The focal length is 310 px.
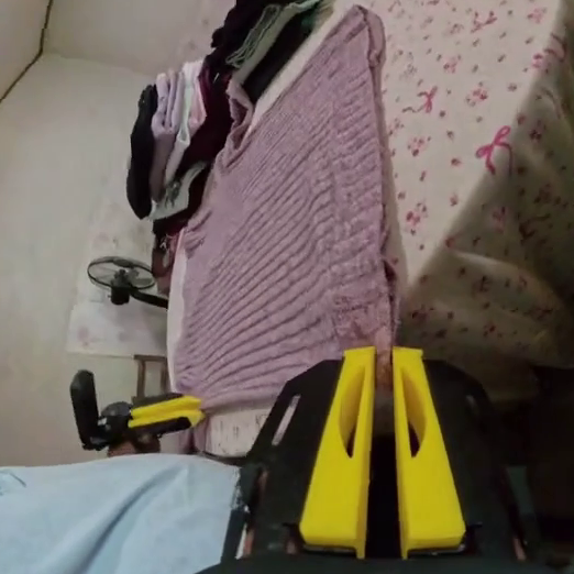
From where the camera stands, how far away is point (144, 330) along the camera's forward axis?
229.5cm

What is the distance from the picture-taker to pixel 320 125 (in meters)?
0.34

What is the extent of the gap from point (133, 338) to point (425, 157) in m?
2.44

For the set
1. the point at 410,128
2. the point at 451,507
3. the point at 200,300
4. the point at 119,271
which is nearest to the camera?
the point at 451,507

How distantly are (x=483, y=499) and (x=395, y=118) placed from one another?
0.27 meters

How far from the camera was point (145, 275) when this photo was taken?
6.897 feet

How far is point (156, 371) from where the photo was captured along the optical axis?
2.23 m

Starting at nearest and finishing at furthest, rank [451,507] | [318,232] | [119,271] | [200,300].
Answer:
[451,507], [318,232], [200,300], [119,271]

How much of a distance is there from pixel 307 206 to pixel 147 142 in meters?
0.73

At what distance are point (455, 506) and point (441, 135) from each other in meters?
0.22

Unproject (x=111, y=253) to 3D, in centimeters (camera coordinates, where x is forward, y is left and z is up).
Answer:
(232.6, 138.1, 30.5)

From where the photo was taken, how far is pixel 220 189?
29.18 inches

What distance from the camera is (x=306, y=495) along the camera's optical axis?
0.06 meters

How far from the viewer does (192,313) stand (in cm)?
65.7

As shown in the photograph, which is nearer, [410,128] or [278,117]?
[410,128]

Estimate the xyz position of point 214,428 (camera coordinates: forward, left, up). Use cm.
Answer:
(45.4, 12.3, -21.1)

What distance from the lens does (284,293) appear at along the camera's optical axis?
0.32m

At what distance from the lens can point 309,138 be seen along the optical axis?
354mm

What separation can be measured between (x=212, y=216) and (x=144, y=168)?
36.9 cm

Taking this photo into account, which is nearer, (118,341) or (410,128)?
(410,128)

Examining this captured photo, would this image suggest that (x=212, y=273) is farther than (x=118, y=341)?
No

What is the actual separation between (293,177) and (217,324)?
0.844 ft

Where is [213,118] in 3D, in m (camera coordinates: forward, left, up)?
(0.883, 0.239, 0.500)
